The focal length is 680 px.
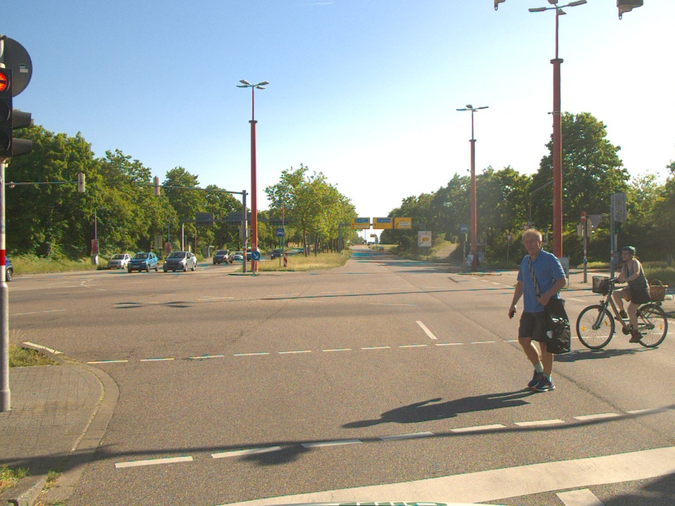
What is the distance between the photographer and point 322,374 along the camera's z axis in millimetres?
8833

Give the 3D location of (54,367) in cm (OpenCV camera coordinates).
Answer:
(-385, 149, 940)

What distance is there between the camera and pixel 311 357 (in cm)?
1019

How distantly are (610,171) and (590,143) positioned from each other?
5.89m

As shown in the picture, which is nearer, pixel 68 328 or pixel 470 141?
pixel 68 328

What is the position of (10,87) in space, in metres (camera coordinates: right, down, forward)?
(-3.09, -1.50, 6.53)

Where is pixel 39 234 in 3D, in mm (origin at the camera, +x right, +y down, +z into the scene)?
(-27846, -1634, 64546)

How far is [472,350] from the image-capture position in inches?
430

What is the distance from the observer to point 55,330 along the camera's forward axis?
13.4 m

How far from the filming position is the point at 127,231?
264ft

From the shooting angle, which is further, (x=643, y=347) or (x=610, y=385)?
(x=643, y=347)

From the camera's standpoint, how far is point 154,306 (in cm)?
1881

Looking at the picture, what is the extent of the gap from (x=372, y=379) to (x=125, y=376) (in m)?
3.11

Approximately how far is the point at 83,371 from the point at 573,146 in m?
62.2

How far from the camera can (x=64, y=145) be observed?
64.7 metres

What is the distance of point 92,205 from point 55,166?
9.74 meters

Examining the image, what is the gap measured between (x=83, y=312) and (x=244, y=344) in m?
7.61

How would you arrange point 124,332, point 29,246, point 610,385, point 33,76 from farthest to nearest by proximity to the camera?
1. point 29,246
2. point 124,332
3. point 610,385
4. point 33,76

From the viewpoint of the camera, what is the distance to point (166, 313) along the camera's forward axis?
1700 cm

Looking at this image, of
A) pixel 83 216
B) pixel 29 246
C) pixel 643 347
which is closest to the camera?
pixel 643 347

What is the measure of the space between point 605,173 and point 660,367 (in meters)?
58.0

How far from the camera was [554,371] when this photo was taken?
25.8 feet

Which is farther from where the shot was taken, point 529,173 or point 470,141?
point 529,173
